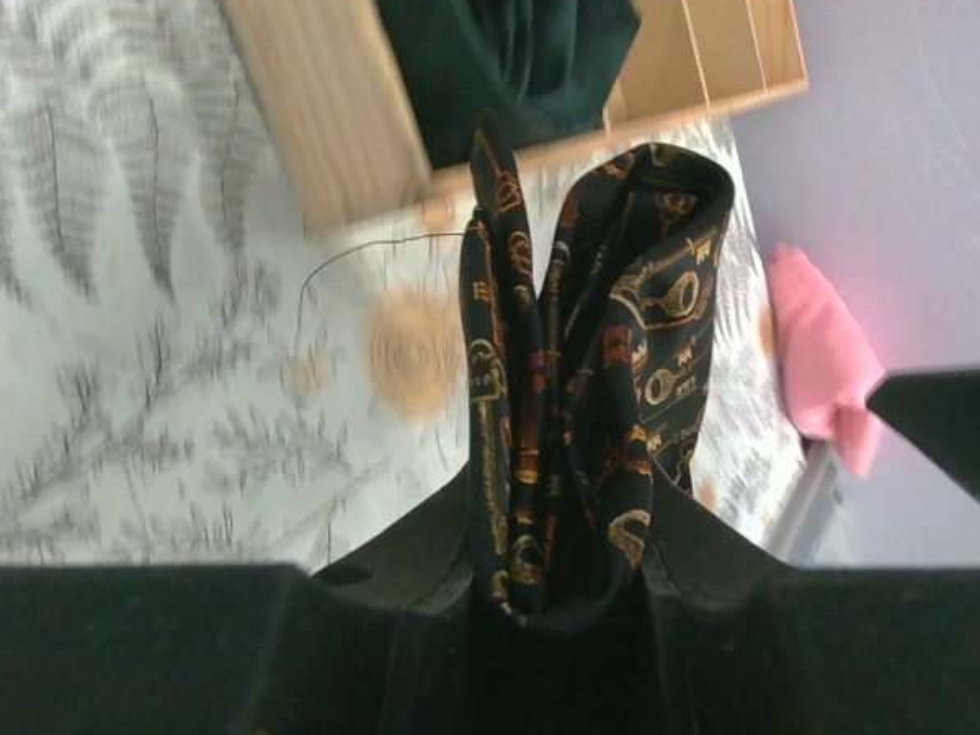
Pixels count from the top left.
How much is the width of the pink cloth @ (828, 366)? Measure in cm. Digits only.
7.2
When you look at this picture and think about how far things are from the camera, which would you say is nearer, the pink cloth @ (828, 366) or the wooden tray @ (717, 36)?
wooden tray
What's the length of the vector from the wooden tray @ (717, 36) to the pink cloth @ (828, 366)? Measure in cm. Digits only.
25.2
